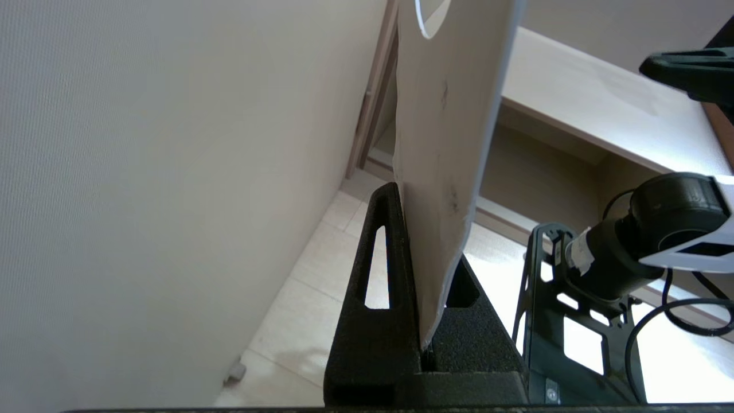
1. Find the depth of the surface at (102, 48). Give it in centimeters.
Roughly 20.1 centimeters from the viewpoint.
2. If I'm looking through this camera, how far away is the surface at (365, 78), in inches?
I'd say 33.8 inches.
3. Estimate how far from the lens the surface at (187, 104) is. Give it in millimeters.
The surface at (187, 104) sits about 289 millimeters away.
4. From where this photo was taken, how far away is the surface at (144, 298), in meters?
Roughly 0.342 meters from the viewpoint.
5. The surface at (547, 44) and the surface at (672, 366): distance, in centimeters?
Roughly 100.5 centimeters.
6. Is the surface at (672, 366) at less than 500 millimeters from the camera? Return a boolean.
False
